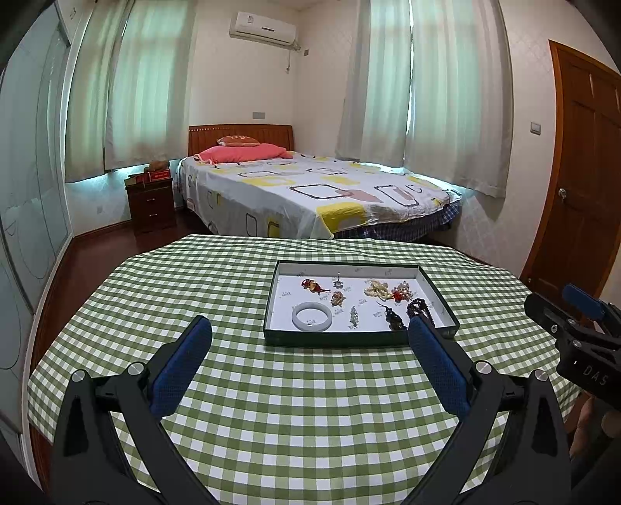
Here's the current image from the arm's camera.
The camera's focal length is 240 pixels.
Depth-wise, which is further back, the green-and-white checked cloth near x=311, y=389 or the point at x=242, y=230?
the point at x=242, y=230

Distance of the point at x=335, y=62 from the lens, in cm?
203.7 cm

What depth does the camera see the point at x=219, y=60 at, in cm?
187.6 cm

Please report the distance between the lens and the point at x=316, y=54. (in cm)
216.6 cm

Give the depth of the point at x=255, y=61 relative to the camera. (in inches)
84.5 in

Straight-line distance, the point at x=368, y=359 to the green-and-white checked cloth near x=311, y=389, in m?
0.100 m

